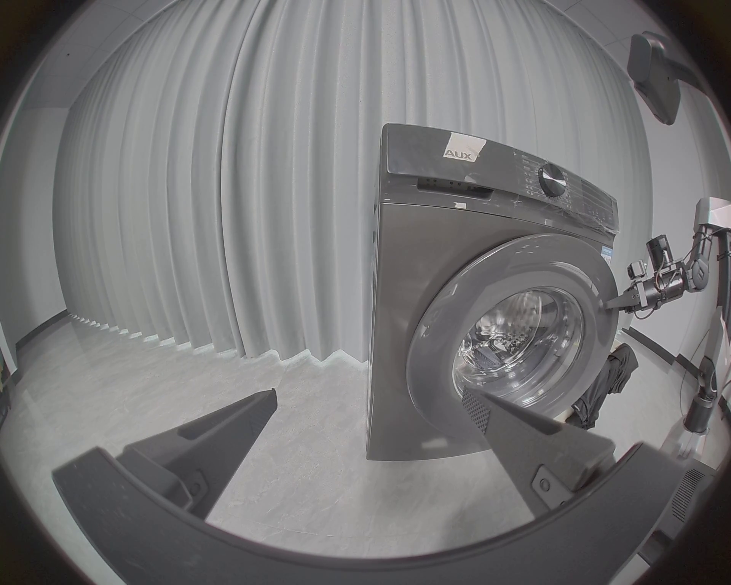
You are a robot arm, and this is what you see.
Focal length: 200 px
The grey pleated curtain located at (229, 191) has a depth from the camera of 0.672 m.
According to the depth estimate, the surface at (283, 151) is 0.682 m from the camera.
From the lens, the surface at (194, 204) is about 0.688 m away.
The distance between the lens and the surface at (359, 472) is 0.478 m.
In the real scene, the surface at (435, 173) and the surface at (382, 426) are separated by 0.535 m, point to point.
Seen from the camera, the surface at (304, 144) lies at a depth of 0.647 m.
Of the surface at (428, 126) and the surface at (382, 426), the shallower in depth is the surface at (382, 426).
